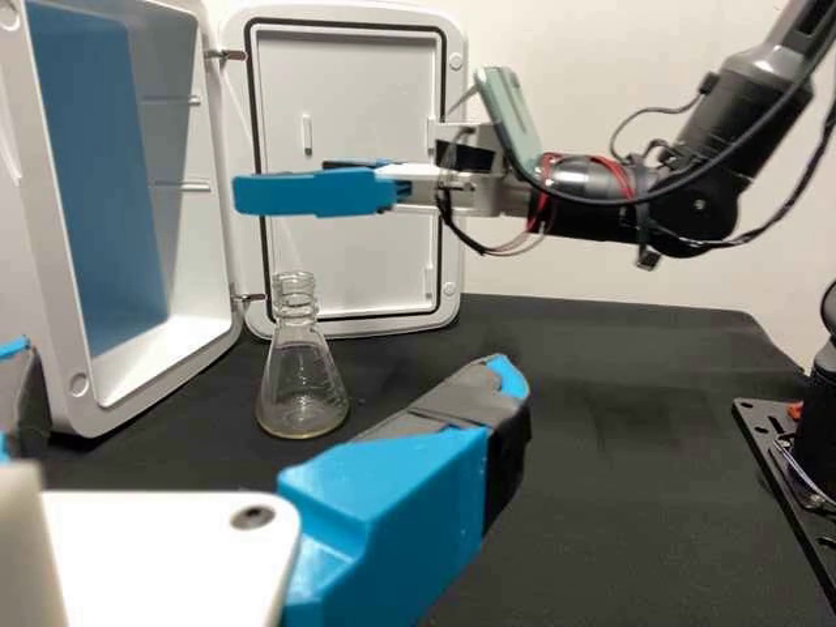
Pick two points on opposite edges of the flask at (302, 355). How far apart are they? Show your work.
Physical size ≈ 13.8 cm
Edges: (302, 272), (302, 438)
Size in the image = 438 - 272 = 166 px
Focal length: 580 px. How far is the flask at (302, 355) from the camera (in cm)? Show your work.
Distance = focal length · physical size / size in the image = 580 · 13.8 / 166 = 48.2 cm
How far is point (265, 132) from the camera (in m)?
0.63
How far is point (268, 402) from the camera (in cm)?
49.1
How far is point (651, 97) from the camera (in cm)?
74.7
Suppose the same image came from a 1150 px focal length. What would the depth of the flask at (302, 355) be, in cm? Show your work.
Distance = focal length · physical size / size in the image = 1150 · 13.8 / 166 = 95.6 cm
